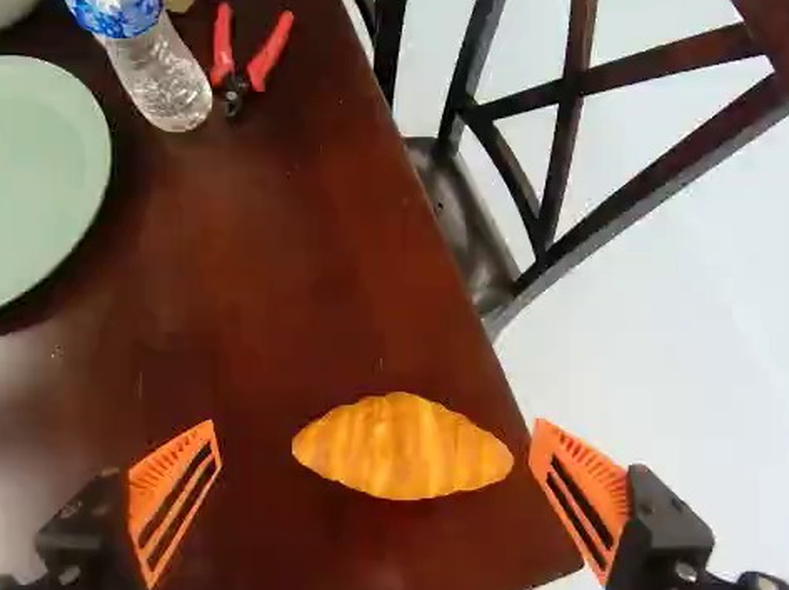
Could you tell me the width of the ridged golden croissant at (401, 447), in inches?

2.5 inches

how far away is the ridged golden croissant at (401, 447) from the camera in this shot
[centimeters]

24.1 centimeters

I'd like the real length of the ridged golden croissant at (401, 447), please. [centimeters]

12.0 centimeters

